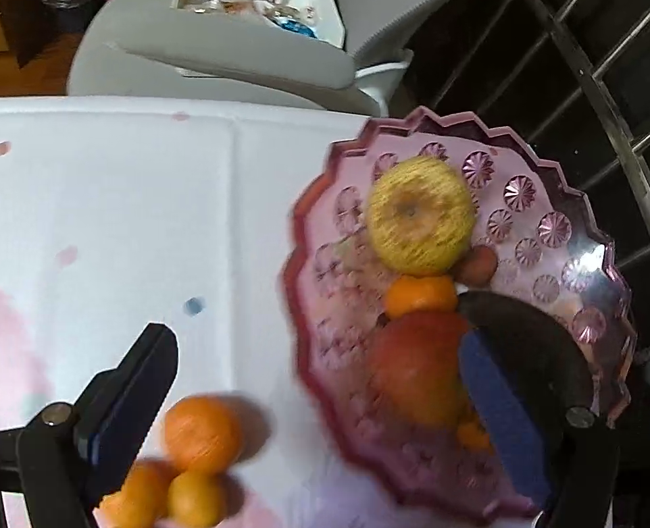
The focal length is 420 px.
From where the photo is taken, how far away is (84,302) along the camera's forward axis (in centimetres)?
23.2

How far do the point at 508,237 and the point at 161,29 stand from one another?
0.344 metres

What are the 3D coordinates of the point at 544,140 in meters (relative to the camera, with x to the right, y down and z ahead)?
(0.331, -0.178, 0.541)

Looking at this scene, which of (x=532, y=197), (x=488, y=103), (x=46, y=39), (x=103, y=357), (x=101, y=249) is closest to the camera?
(x=103, y=357)

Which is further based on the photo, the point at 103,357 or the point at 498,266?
the point at 498,266

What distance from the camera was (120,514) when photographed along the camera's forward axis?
168 millimetres

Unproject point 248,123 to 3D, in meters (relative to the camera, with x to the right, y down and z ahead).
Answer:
(-0.061, -0.112, 0.315)

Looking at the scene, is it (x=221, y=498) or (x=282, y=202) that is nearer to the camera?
(x=221, y=498)

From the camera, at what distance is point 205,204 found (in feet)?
0.921

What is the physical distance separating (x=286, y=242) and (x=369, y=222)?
6.5 centimetres

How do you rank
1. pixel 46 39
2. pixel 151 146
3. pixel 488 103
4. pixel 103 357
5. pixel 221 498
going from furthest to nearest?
pixel 46 39, pixel 488 103, pixel 151 146, pixel 103 357, pixel 221 498

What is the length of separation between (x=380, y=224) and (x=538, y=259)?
16.4cm

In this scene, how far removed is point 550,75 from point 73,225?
62.6 centimetres

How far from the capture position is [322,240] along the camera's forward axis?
0.766 feet

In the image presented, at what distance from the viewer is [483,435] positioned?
219mm

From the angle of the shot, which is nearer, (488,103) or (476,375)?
(476,375)

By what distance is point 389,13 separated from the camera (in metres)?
0.402

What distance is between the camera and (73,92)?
1.639 ft

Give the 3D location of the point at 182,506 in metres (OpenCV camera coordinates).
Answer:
(-0.074, 0.131, 0.185)

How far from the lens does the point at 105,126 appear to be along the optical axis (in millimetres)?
277

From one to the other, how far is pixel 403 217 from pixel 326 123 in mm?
141

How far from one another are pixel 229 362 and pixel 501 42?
26.18 inches

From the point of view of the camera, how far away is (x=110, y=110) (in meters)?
0.283
